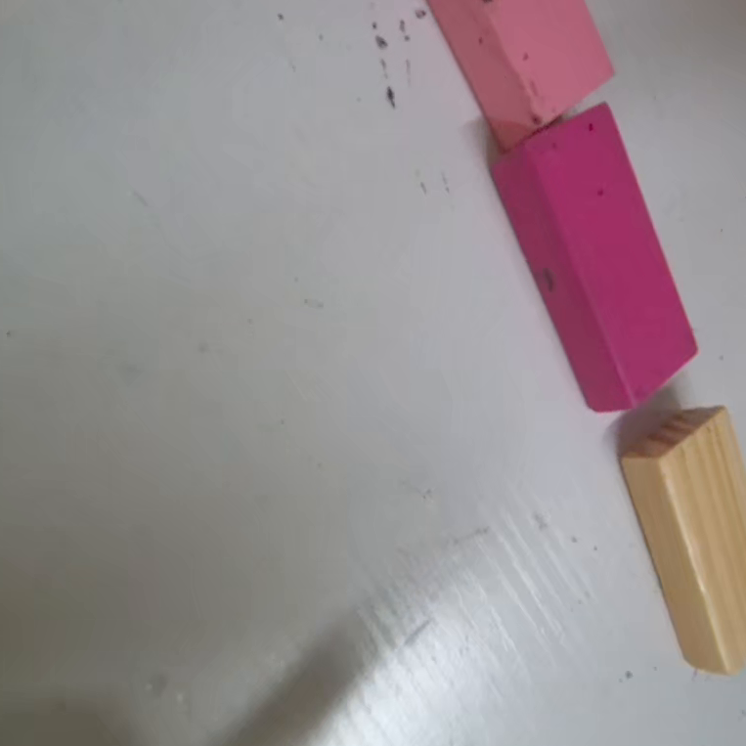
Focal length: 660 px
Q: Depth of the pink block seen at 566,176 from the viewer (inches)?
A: 5.6
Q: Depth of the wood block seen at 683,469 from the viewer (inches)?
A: 6.3
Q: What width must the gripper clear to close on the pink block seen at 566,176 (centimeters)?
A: 3.2
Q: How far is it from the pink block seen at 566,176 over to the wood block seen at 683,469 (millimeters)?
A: 70
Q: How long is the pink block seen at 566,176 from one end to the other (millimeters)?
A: 60
